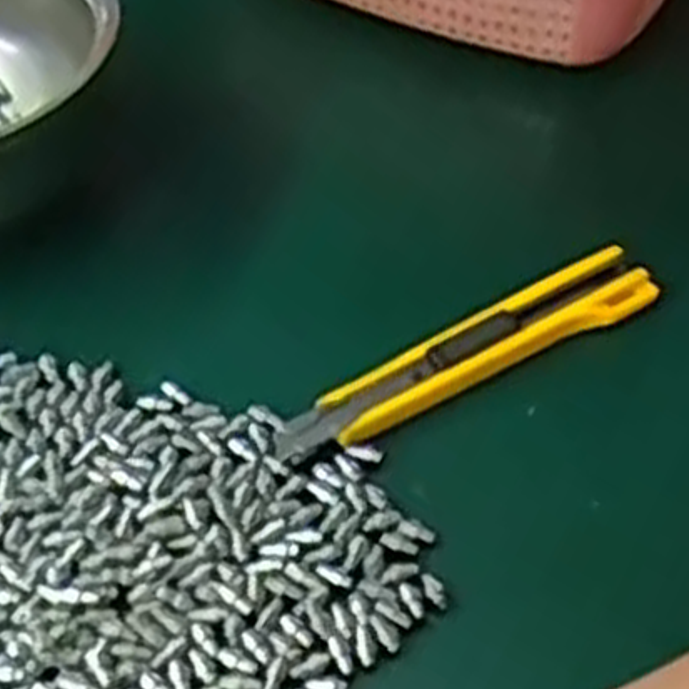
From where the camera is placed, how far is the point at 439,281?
19.92 inches

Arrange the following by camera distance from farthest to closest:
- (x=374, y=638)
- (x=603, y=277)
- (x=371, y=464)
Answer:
(x=603, y=277), (x=371, y=464), (x=374, y=638)

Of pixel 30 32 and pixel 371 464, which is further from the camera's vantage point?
pixel 30 32

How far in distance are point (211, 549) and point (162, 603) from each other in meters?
0.02

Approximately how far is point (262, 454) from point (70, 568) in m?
0.06

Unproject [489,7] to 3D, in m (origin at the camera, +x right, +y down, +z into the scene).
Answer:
(0.052, -0.121, 0.458)

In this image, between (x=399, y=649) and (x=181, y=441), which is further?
(x=181, y=441)

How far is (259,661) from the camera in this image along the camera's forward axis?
31.9 centimetres

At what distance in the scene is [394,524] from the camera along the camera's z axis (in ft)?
1.13

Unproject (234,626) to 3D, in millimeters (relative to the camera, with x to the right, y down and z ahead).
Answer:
(-27, 68, 325)

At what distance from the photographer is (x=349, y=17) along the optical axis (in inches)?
19.45

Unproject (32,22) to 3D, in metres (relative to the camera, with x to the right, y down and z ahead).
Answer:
(-0.101, -0.104, 0.420)

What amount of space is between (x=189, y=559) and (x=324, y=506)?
38mm

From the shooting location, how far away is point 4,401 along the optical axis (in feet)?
1.22

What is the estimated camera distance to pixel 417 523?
1.133ft

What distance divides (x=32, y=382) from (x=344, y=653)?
0.399ft

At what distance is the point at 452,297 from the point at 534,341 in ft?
0.41

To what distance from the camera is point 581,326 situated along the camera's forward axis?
1.281 ft

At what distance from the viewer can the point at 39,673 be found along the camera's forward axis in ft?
1.03

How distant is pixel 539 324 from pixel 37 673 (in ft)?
0.55

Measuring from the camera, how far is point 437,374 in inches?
14.66

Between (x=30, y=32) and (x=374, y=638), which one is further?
(x=30, y=32)

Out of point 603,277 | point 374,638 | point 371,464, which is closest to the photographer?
point 374,638
